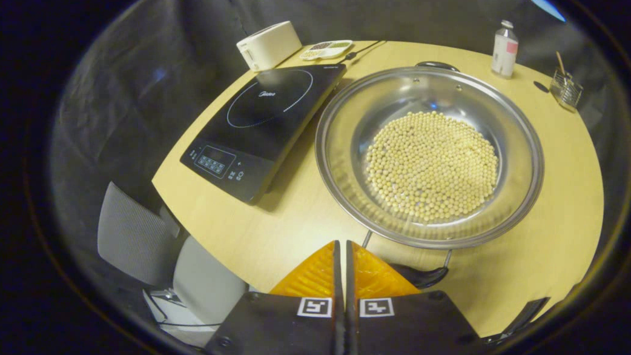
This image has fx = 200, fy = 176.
which one is more distant the white toaster at [269, 45] or the black induction cooktop at [259, 125]
Return JSON.
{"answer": "white toaster"}
If I'm looking through this camera, how far away is the surface at [333, 155], in inches? Return JSON.
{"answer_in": 8.7}
What distance separates the wooden table at [269, 235] from the camera, in inches? Return JSON.
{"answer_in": 9.8}
Report the depth value at the small dish at [326, 49]. Use inches. Return JSON.
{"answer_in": 19.2}
Camera distance of the surface at [217, 92], in inches? Return JSON.
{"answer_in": 28.0}
What is the Euclidean distance between the black induction cooktop at [259, 125] and the wooden table at [269, 235], in inches? Return JSON.
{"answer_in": 7.4}
Depth of the surface at [387, 205] from the viewer, in inches? Return JSON.
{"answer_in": 8.4}
